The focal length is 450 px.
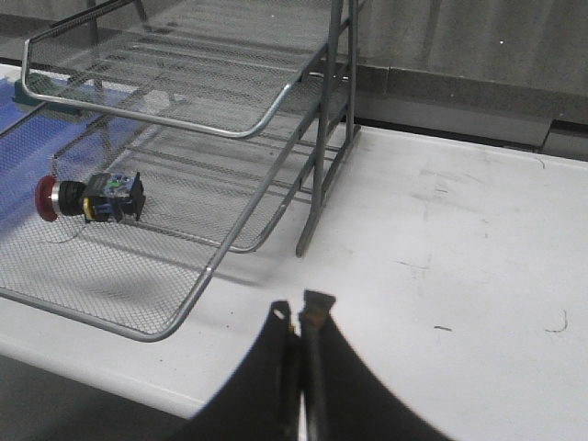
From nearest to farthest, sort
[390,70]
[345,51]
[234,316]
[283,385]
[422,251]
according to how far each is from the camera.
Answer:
[283,385]
[234,316]
[422,251]
[345,51]
[390,70]

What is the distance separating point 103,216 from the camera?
359mm

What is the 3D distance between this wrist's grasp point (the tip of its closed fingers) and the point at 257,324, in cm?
28.9

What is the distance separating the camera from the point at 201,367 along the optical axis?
0.365m

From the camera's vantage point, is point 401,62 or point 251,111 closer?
point 251,111

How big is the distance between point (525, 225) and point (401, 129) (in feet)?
0.732

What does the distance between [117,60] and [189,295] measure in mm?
288

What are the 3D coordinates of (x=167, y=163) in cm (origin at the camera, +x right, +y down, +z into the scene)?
(-16.3, -5.9, 56.7)

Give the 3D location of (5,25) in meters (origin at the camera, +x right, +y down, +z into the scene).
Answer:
(-0.508, -0.324, 0.788)

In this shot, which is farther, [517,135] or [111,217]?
[517,135]

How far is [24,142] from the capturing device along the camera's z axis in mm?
471

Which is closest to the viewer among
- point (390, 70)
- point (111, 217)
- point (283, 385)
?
point (283, 385)

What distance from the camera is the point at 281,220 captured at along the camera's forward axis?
1.645ft

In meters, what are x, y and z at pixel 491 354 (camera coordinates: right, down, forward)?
(0.159, 0.118, 0.374)

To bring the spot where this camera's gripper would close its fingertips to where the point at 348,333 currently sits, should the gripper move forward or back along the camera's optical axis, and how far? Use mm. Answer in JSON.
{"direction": "forward", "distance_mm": 272}

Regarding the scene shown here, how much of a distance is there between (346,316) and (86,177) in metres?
0.330

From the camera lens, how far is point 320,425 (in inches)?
2.58

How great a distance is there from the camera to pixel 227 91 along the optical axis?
1.328ft

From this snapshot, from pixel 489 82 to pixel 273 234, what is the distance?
33.0 centimetres

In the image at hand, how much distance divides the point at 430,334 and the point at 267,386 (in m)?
0.342

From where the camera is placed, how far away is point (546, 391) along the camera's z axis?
348 millimetres

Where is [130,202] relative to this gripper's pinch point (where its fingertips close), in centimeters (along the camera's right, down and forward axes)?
(-13.2, -3.8, 23.6)

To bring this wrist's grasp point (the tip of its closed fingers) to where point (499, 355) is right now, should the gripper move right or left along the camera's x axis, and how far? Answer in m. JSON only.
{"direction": "right", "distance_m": 0.165}

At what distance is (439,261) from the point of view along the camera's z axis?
45.4 cm

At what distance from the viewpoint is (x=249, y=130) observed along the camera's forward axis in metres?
0.345

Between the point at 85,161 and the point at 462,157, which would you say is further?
the point at 462,157

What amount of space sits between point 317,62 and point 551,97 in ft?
1.059
